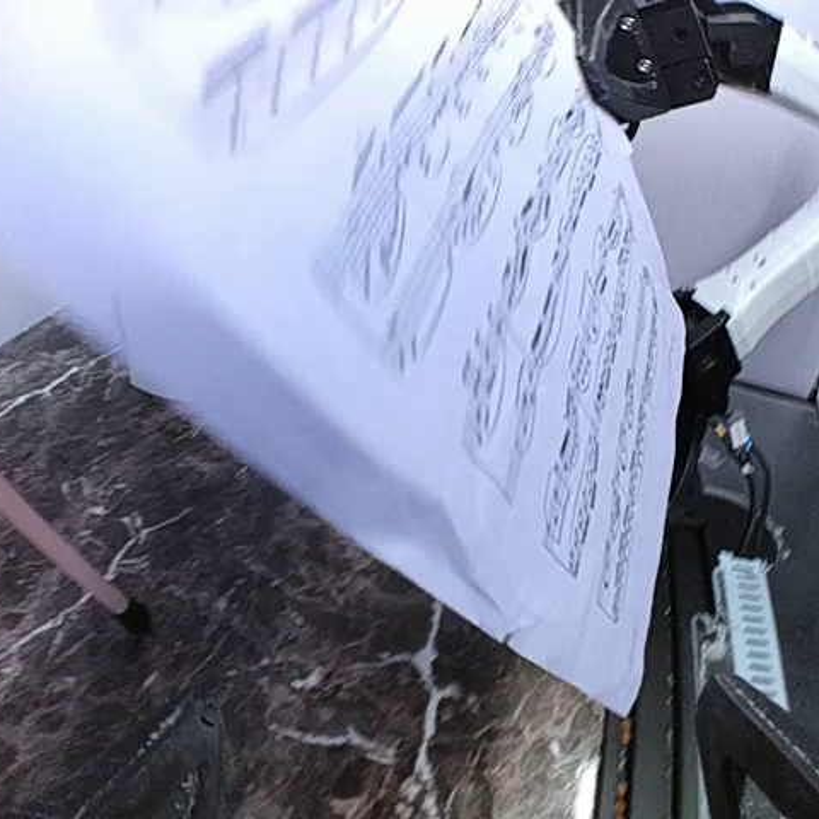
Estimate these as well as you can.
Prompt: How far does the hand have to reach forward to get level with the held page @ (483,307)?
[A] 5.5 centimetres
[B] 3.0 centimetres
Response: [A] 5.5 centimetres

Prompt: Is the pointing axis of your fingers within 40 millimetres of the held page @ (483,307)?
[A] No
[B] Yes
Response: [A] No

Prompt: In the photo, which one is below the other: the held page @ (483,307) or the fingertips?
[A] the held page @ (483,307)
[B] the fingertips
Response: [B] the fingertips

